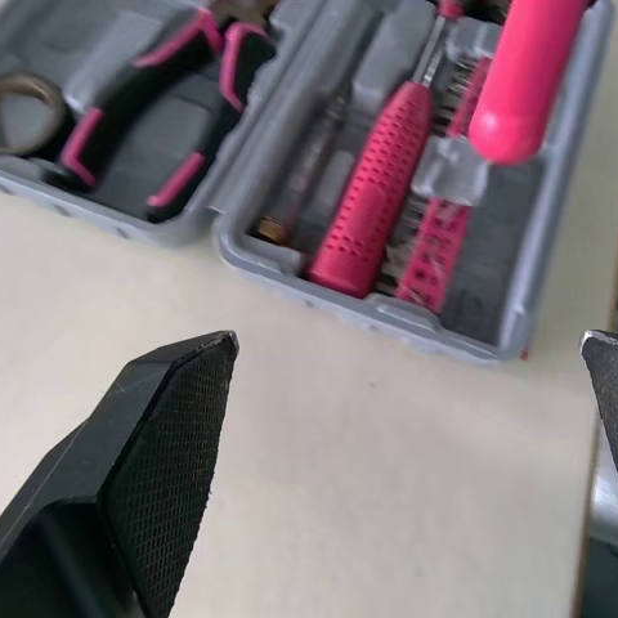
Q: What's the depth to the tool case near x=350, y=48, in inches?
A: About 8.9 inches.
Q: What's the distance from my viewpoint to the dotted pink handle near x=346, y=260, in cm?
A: About 18.6 centimetres.
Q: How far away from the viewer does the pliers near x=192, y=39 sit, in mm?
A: About 217 millimetres.
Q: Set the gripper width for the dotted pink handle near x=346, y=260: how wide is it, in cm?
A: About 2.2 centimetres.
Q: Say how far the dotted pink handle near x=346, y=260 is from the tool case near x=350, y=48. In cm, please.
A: About 10.8 centimetres.
